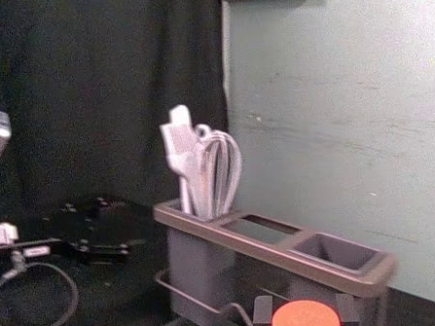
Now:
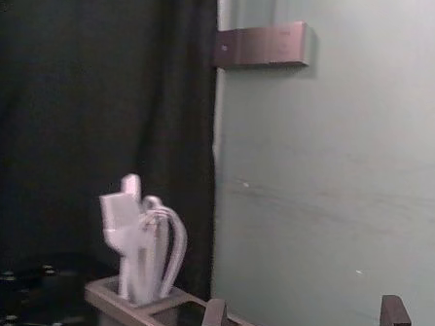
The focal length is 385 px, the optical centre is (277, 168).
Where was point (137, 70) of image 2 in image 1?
[143, 7]
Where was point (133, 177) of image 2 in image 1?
[182, 108]
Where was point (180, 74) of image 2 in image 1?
[185, 9]
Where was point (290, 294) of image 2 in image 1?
[307, 219]
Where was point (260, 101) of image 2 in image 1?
[268, 33]
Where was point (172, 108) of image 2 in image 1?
[180, 45]
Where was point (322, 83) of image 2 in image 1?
[332, 11]
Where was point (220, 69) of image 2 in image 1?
[224, 2]
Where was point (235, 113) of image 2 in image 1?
[243, 47]
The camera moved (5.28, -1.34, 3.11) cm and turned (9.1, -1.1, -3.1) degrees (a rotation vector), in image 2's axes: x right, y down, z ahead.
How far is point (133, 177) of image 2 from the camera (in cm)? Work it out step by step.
Match in image 1: (182, 108)
Lens distortion: small
Corrected for the turn = (182, 108) rotated by (-9.1, 1.1, 3.1) degrees = (193, 165)
Disparity in x = 193 - 133 = 60 px
Pixels from centre = 193 - 277 = -84 px
Depth = (focal length × move right - pixels from centre × move ahead) / disparity = (385 × 5.28 - (-84) × 3.11) / 60 = (2032.8 - (-261.24)) / 60 = 2294.04 / 60 = 38.2 cm
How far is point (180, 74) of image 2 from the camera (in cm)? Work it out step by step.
Match in image 1: (185, 9)
Lens distortion: small
Corrected for the turn = (185, 9) rotated by (-9.1, 1.1, 3.1) degrees = (204, 73)
Disparity in x = 204 - 180 = 24 px
Pixels from centre = 204 - 277 = -73 px
Depth = (focal length × move right - pixels from centre × move ahead) / disparity = (385 × 5.28 - (-73) × 3.11) / 24 = (2032.8 - (-227.03)) / 24 = 2259.83 / 24 = 94.2 cm
